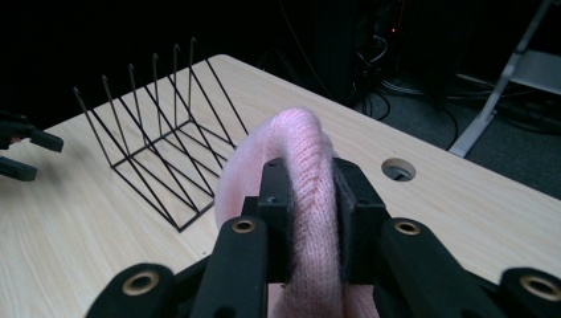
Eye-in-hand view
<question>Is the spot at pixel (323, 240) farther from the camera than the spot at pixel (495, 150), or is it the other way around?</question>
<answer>Given the spot at pixel (323, 240) and the spot at pixel (495, 150), the farther one from the lens is the spot at pixel (495, 150).</answer>
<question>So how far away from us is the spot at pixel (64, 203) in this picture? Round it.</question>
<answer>From where the picture was taken, the spot at pixel (64, 203) is about 0.42 metres away.</answer>
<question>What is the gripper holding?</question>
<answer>a pink knitted item</answer>
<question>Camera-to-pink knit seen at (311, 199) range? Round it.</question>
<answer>The depth at the pink knit seen at (311, 199) is 0.08 metres.</answer>
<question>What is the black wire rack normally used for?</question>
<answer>holding files or records upright</answer>
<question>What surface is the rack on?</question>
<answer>a light wood-look table</answer>
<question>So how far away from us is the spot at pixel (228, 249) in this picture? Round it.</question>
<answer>The range from the camera to the spot at pixel (228, 249) is 0.06 metres.</answer>
